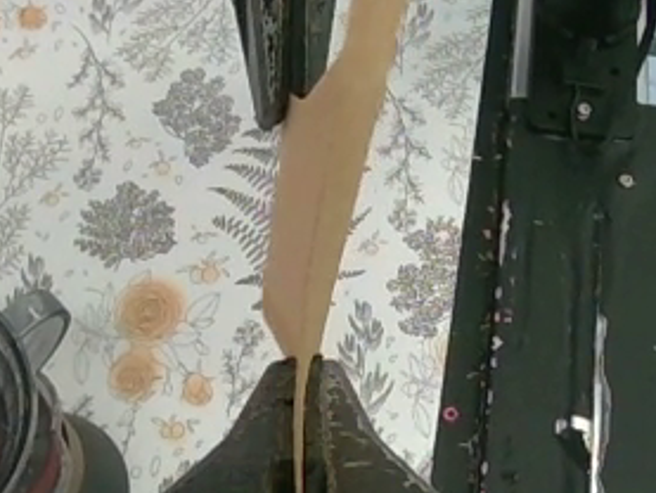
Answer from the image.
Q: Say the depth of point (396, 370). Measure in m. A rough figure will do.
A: Approximately 0.54 m.
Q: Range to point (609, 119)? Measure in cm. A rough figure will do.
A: Approximately 60 cm.
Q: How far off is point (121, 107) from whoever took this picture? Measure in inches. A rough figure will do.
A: Approximately 24 in.
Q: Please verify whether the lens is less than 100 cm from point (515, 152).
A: Yes.
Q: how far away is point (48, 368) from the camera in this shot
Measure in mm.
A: Approximately 539 mm.
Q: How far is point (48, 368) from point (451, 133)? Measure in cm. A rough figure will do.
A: Approximately 29 cm.
